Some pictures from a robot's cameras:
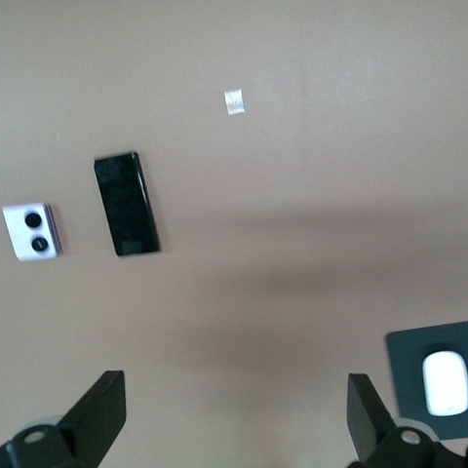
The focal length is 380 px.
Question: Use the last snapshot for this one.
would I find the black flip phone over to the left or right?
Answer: left

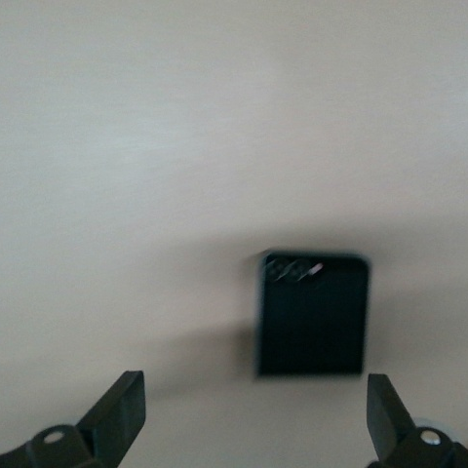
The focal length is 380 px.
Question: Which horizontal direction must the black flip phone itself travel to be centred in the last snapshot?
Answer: left

